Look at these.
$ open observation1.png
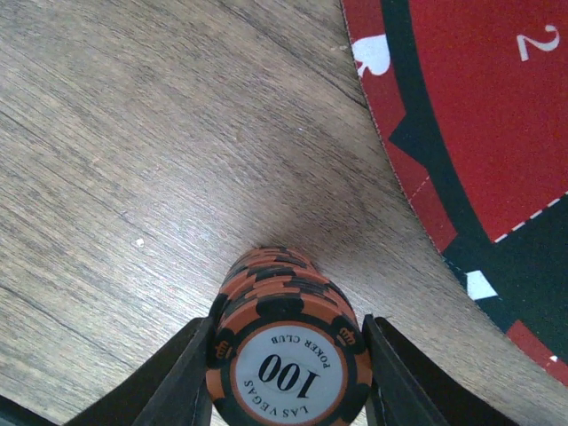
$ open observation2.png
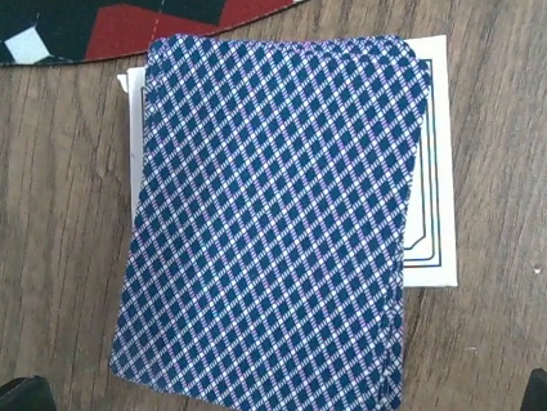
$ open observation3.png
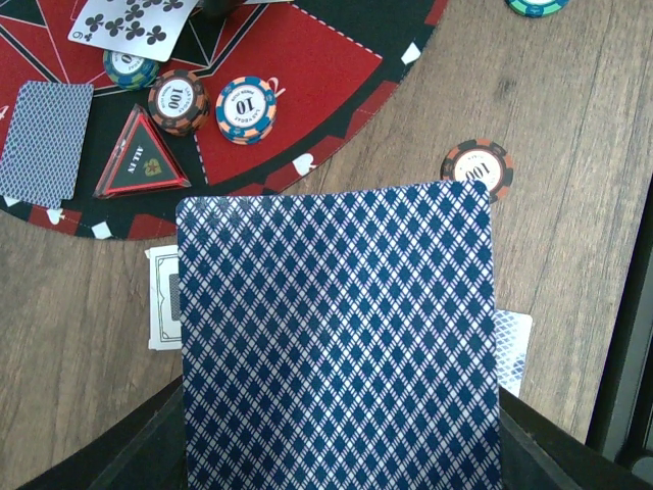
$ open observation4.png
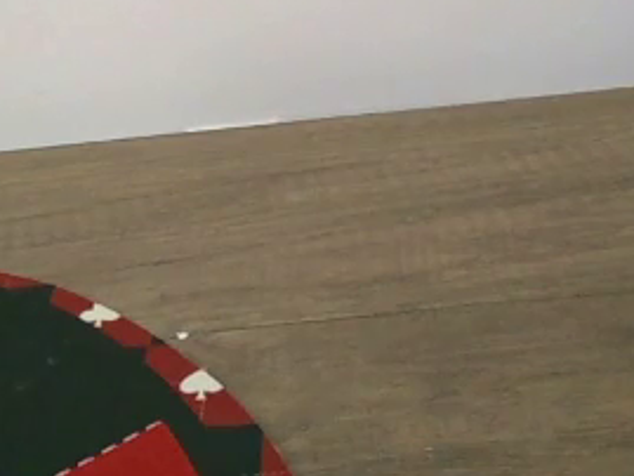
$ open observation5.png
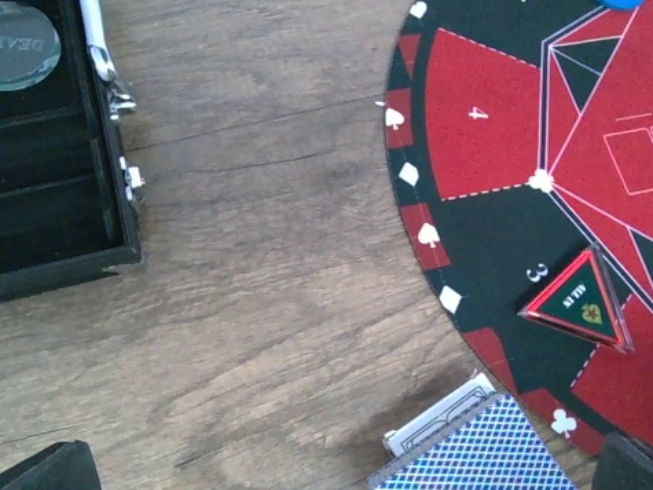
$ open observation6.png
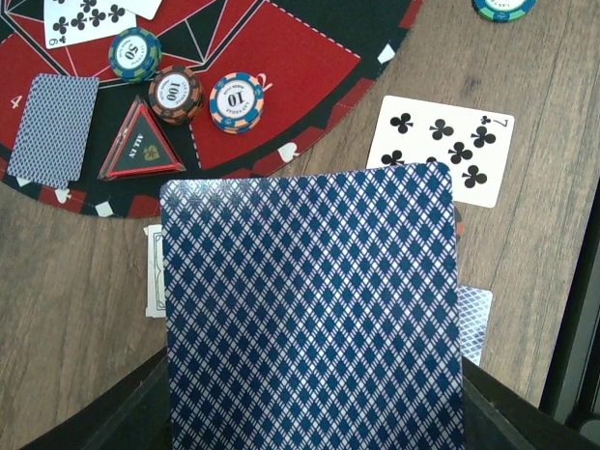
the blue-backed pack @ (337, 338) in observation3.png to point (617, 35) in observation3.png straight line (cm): 26
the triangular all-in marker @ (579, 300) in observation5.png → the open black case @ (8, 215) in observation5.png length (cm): 33
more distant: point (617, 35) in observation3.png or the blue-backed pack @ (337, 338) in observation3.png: point (617, 35) in observation3.png
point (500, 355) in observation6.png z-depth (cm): 23
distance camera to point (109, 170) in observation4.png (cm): 44
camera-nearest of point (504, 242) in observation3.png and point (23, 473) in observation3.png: point (504, 242) in observation3.png
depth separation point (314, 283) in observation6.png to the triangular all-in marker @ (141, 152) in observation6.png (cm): 22
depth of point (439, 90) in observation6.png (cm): 25
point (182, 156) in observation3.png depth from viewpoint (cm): 27
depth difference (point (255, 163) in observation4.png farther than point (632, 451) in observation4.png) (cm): 17
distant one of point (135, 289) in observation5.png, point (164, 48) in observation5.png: point (164, 48) in observation5.png
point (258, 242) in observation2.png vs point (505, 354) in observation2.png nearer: point (258, 242) in observation2.png
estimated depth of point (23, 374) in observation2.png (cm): 17
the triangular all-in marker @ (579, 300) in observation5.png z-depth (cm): 32
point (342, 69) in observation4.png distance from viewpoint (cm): 48
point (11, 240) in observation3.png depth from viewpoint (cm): 30
